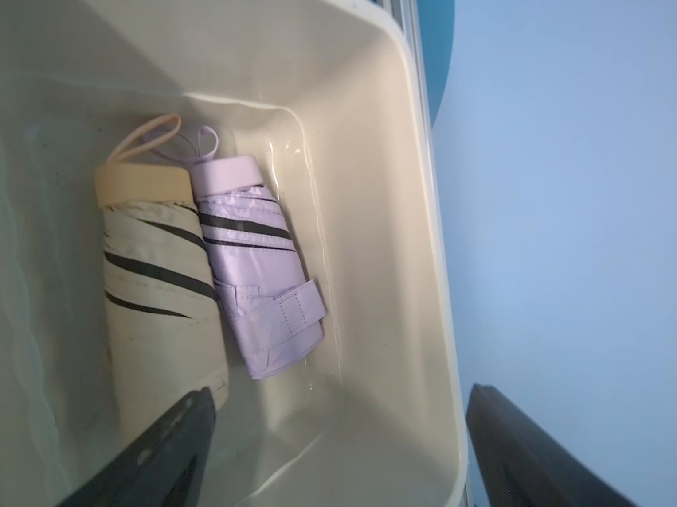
What's the depth to the point at x=442, y=393? Give it in centimeters.
=> 21.1 cm
What's the depth to the point at x=459, y=9? Give it in centimeters.
=> 29.8 cm
What's the depth to the point at x=150, y=207? Give it in centimeters.
=> 16.1 cm
What's the depth to the lilac umbrella @ x=261, y=266? Give it in centimeters.
=> 20.6 cm
What's the depth to the point at x=372, y=52? Give it in centimeters.
=> 16.6 cm
